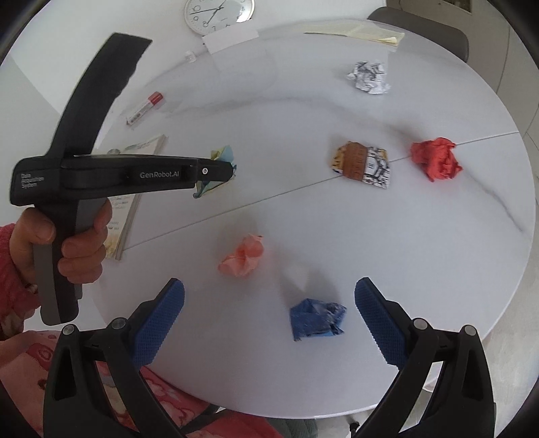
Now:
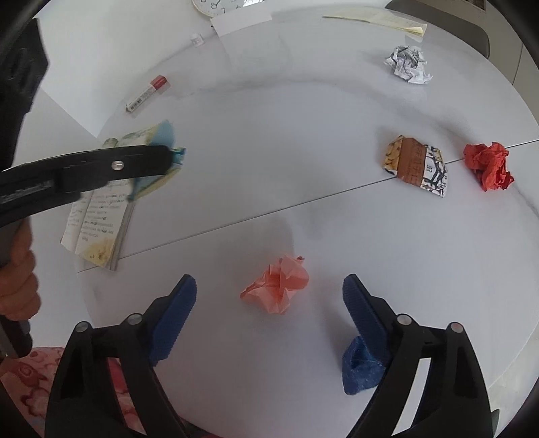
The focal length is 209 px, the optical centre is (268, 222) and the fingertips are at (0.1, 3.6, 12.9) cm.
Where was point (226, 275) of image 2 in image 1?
[208, 254]
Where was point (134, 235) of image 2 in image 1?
[136, 230]
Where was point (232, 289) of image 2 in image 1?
[212, 263]
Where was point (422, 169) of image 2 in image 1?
[364, 167]
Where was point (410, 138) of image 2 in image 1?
[354, 143]
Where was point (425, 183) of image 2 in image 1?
[367, 178]
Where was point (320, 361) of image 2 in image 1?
[274, 313]
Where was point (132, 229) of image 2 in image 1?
[135, 225]
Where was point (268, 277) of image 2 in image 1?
[237, 252]
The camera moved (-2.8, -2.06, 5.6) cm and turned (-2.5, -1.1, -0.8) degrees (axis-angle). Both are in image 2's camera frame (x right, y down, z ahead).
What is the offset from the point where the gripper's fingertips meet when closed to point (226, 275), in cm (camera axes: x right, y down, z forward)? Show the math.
Match in image 1: (208, 254)
Lens distortion: small
Without the rotation = (208, 254) rotated by (2.5, 1.1, 0.8) degrees = (212, 244)
Shift in y = 244 - 275 = -31 px
Pixels from centre = 244 - 222 = 22 px
Depth = (focal length × move down - pixels from centre × move ahead) / shift = (209 × (-2.06) - 22 × 5.6) / (-31) = (-430.54 - 123.2) / (-31) = -553.74 / (-31) = 17.9 cm
Right of the camera ≈ -3.7 cm
Down from the camera ≈ 4.7 cm
Offset = (right, down, depth) - fingertips = (-3.7, 4.7, 17.9) - (0.1, 3.6, 12.9) = (-3.8, 1.1, 5.0) cm
Would closing now pinch that exact spot? no
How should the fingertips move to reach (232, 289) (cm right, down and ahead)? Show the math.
Match in image 1: (212, 263)
Lens distortion: small
Without the rotation = (212, 263) rotated by (2.5, 1.1, 0.8) degrees = (216, 253)
Shift in y = 253 - 289 = -36 px
Pixels from centre = 253 - 222 = 31 px
Depth = (focal length × move down - pixels from centre × move ahead) / shift = (209 × (-2.06) - 31 × 5.6) / (-36) = (-430.54 - 173.6) / (-36) = -604.14 / (-36) = 16.8 cm
Right of the camera ≈ -3.0 cm
Down from the camera ≈ 5.7 cm
Offset = (right, down, depth) - fingertips = (-3.0, 5.7, 16.8) - (0.1, 3.6, 12.9) = (-3.1, 2.1, 3.9) cm
Would closing now pinch that exact spot? no
